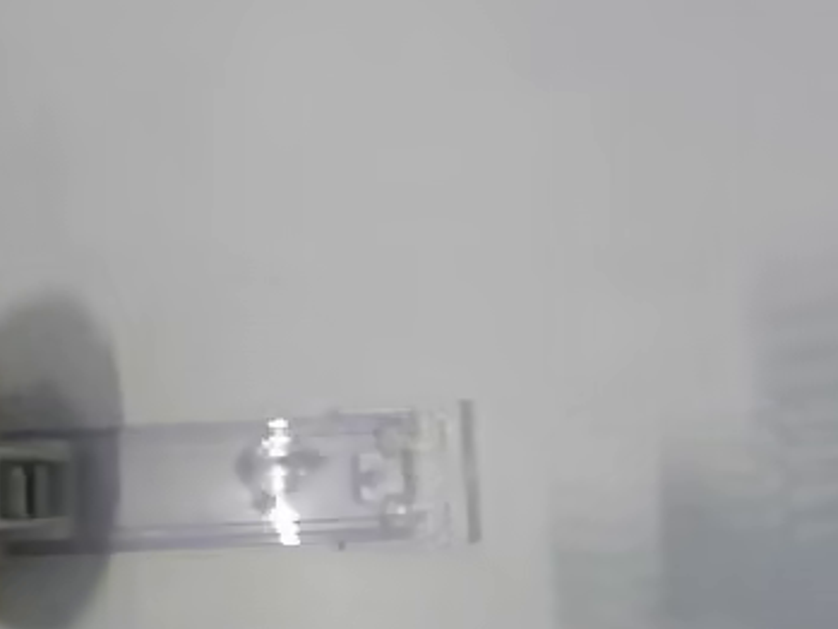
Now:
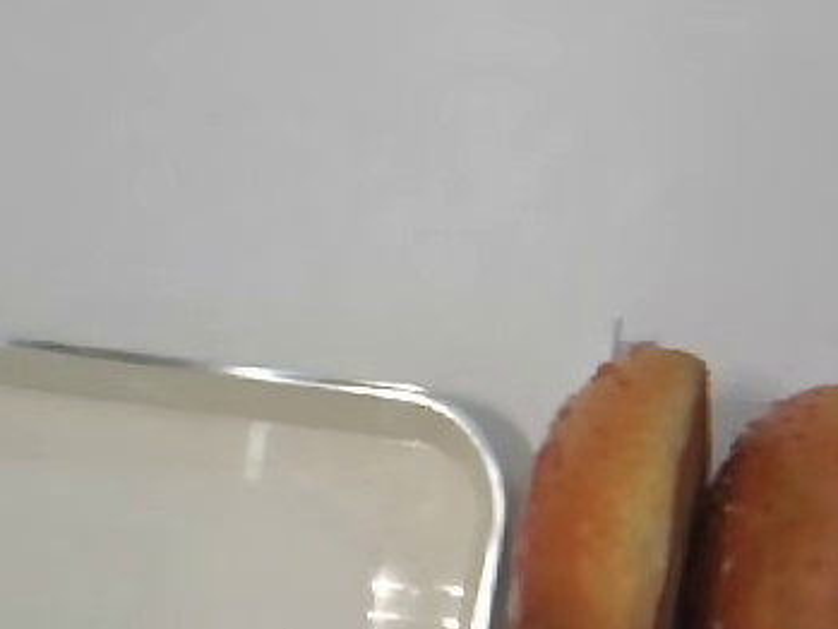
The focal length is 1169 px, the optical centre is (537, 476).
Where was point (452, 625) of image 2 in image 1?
out of view
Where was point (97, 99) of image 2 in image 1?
out of view
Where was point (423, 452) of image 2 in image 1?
out of view
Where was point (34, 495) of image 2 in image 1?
out of view
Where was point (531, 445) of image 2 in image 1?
out of view
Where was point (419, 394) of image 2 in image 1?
out of view
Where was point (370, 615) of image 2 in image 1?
out of view
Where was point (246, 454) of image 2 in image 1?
out of view
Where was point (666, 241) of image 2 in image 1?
out of view
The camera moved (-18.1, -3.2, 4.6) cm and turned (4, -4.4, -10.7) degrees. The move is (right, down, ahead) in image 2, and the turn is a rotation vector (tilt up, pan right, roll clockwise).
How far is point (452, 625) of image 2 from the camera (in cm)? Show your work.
Match in image 1: out of view, so can't triangulate
Depth by eye ≈ 29.3 cm
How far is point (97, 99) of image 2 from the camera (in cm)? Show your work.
Match in image 1: out of view, so can't triangulate
Depth by eye ≈ 31.7 cm
